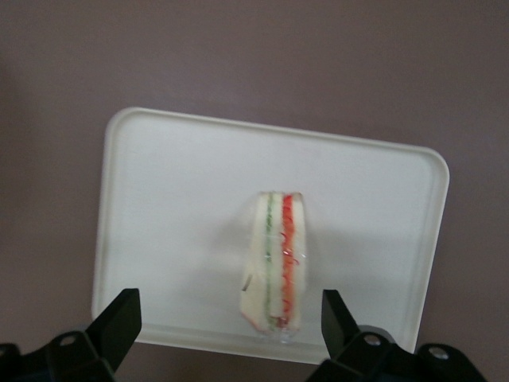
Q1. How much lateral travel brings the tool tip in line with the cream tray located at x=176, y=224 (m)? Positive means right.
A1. -0.079

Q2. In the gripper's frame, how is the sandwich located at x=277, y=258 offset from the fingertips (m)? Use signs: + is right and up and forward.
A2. 0.034, -0.035, 0.143

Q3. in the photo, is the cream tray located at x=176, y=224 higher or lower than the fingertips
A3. higher

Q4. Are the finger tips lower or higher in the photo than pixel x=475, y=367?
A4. higher

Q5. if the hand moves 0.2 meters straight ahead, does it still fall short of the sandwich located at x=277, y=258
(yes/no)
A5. no

